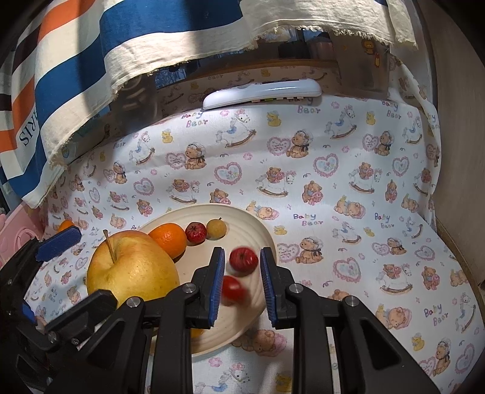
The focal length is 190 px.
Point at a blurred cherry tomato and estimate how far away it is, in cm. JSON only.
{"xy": [232, 290], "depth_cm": 14.3}
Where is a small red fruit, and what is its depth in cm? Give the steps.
Location: (242, 259)
Opposite edges: (233, 249), (254, 270)
Apparent size = √((254 - 233)² + (270 - 249)²) = 30 px
True size ≈ 2.8 cm
Depth = focal length · true size / apparent size = 190 · 2.8 / 30 = 17.7 cm
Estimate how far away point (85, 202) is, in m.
0.28
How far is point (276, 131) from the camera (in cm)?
20.1
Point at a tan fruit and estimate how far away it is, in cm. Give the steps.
Location: (217, 228)
Opposite edges: (206, 229), (227, 229)
Apparent size = 227 - 206 = 21 px
True size ≈ 2.4 cm
Depth = focal length · true size / apparent size = 190 · 2.4 / 21 = 21.7 cm
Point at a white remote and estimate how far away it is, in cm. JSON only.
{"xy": [262, 92], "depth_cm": 17.5}
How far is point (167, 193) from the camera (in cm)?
26.4
